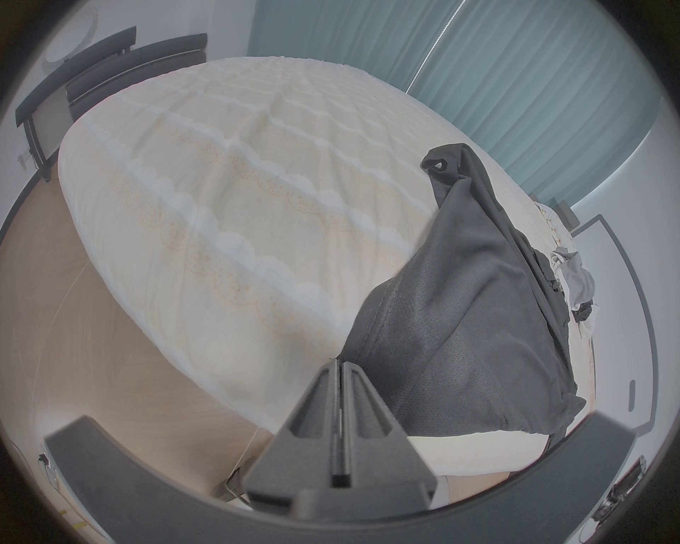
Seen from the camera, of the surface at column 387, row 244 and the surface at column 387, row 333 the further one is the surface at column 387, row 244.
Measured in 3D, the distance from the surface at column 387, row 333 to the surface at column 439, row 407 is 6.3 cm.
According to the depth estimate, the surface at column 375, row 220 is 14.6 cm from the camera.
